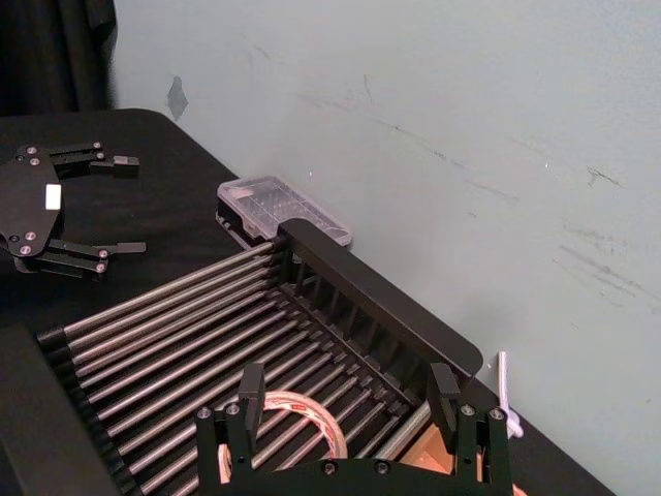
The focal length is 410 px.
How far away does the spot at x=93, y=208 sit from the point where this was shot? 49.6 cm
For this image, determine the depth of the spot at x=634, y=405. 30.8 cm
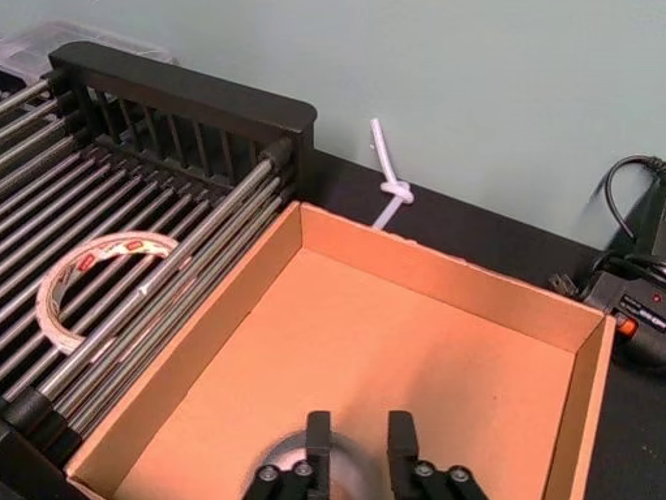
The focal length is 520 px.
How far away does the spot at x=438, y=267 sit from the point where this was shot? 30.6 cm
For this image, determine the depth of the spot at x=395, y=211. 38.4 cm
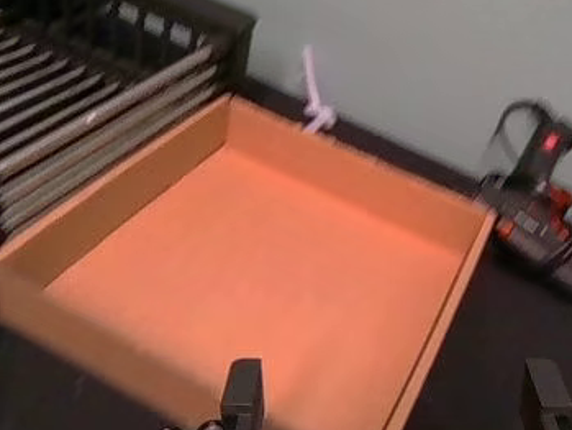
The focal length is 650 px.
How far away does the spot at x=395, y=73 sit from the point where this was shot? 49.0 cm
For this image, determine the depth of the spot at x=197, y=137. 42.9 cm
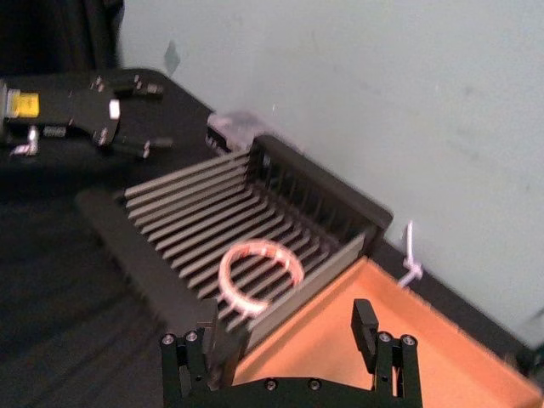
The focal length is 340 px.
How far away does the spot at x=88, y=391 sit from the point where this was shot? 26.9 cm
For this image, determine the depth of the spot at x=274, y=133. 56.6 cm
